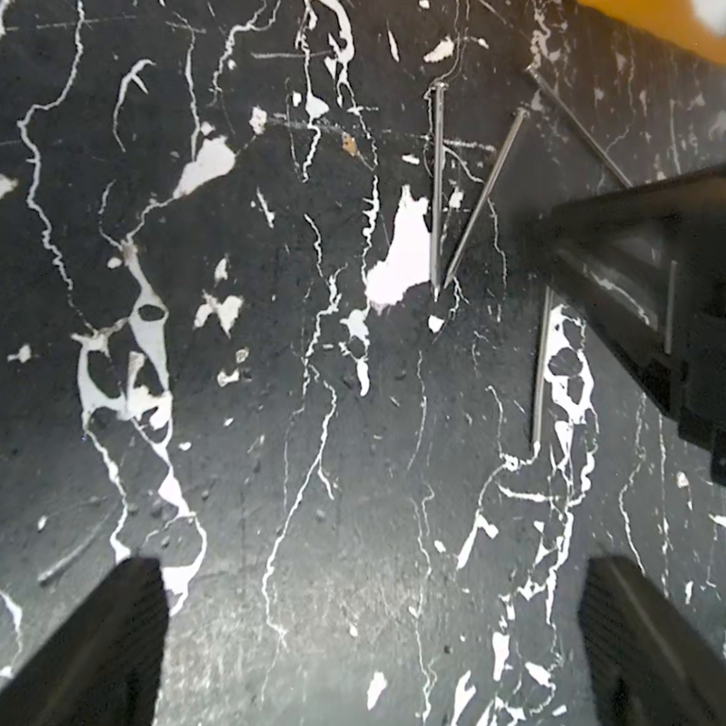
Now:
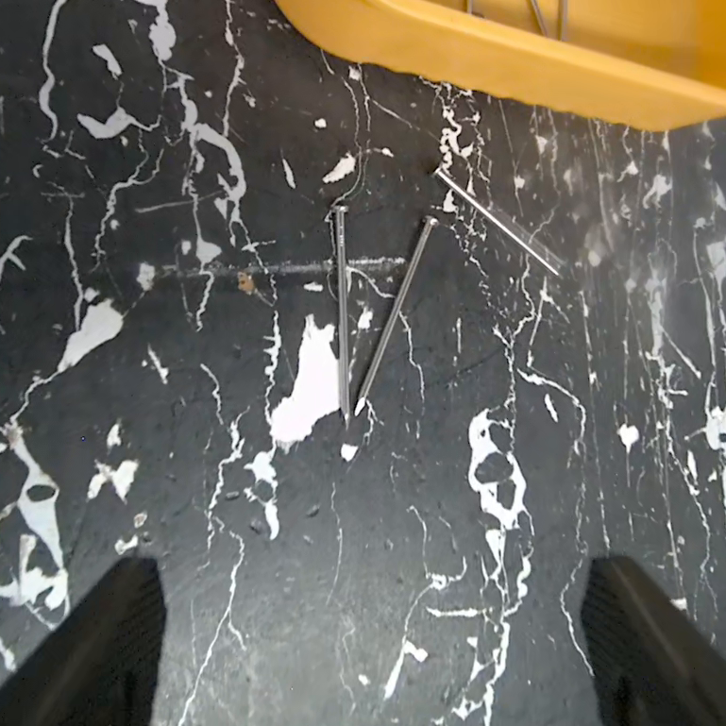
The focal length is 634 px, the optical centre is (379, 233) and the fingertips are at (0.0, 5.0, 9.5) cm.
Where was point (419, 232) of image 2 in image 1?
[509, 124]
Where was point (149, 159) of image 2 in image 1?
[267, 7]
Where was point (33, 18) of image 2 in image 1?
out of view
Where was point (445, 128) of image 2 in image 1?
[536, 30]
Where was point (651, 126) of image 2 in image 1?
[720, 60]
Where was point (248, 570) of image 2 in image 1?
[339, 422]
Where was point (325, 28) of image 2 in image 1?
out of view
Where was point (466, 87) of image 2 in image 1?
out of view
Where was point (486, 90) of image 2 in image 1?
out of view
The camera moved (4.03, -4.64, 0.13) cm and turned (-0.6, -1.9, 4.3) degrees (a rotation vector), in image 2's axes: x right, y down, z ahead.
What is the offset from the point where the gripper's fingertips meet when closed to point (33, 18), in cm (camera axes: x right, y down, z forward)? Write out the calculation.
In image 1: out of view, so can't triangulate
Depth by eye ~ 20.0 cm
Right of the camera ~ -10.9 cm
Down from the camera ~ -6.3 cm
From the fingertips = (right, down, depth) - fingertips = (-10.9, -6.3, 20.0) - (0.0, 5.0, 9.5) = (-10.9, -11.3, 10.5) cm
Between the fingers? no
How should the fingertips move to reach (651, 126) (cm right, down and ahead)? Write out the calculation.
In image 1: (720, 60)
Lens distortion: small
Without the rotation = (720, 60) rotated by (0.6, 1.9, -4.3) degrees = (734, 23)
Disparity in y = 23 - 126 = -103 px
Pixels from centre = 23 - 233 = -210 px
Depth = (focal length * move down - pixels from centre * move ahead) / disparity = (634 * (-4.64) - (-210) * 0.13) / (-103) = (-2941.76 - (-27.3)) / (-103) = -2914.46 / (-103) = 28.3 cm
Right of the camera ~ 12.2 cm
Down from the camera ~ -4.4 cm
From the fingertips = (right, down, depth) - fingertips = (12.2, -4.4, 28.3) - (0.0, 5.0, 9.5) = (12.2, -9.4, 18.8) cm
Between the fingers? no
